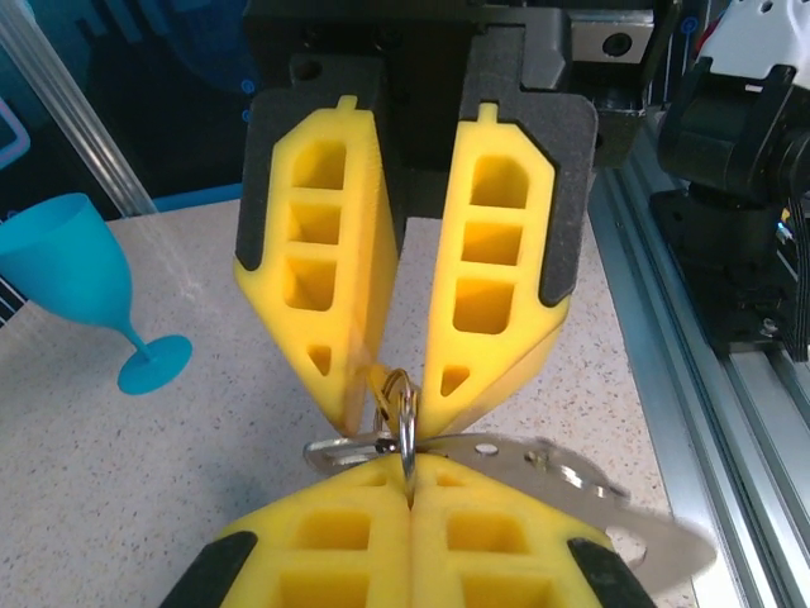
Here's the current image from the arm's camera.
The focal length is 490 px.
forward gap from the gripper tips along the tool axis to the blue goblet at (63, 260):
10.4 in
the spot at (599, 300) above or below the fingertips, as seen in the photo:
above
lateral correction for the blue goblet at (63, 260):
left
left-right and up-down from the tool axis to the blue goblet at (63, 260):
left by 10.2 in, down by 2.5 in
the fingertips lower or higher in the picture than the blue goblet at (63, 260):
lower
